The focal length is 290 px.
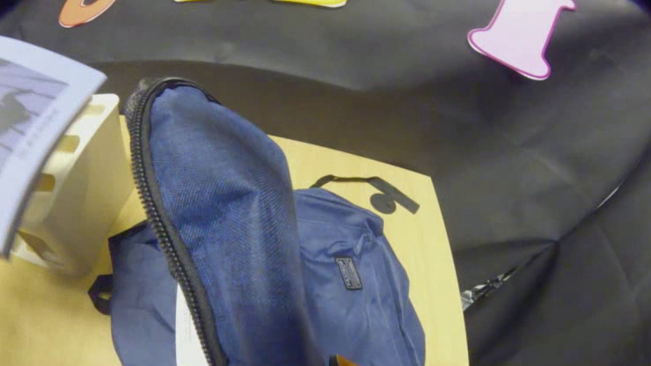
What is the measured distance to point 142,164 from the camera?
0.081 m

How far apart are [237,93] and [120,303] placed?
50.3 centimetres

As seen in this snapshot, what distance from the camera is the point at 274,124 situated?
0.638 metres

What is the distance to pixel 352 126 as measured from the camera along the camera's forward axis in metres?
0.613

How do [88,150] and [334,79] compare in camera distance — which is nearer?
[88,150]

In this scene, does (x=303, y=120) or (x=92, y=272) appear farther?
(x=303, y=120)

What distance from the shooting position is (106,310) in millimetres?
268

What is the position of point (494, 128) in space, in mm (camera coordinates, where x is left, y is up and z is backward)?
(-347, 154, -533)

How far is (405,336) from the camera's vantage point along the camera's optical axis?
297mm

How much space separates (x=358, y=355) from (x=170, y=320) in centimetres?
22.4

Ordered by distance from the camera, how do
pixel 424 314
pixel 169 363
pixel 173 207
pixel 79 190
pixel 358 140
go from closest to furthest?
1. pixel 173 207
2. pixel 169 363
3. pixel 79 190
4. pixel 424 314
5. pixel 358 140

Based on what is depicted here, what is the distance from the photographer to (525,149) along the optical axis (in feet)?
1.766

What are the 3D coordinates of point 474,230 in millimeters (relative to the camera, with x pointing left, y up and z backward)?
(-400, -123, -699)

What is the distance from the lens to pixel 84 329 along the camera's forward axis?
23.7 cm

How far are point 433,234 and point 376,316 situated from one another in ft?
0.894

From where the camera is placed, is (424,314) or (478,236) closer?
(424,314)

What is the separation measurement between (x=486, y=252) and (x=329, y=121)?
0.581 metres

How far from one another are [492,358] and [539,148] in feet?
2.129

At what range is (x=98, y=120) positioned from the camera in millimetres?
320

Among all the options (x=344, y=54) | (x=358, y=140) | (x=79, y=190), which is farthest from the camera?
(x=358, y=140)

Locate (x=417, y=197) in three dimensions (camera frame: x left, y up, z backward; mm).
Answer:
(-199, -28, -612)

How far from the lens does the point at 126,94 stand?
23.84 inches

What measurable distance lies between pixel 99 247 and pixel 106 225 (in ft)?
0.139
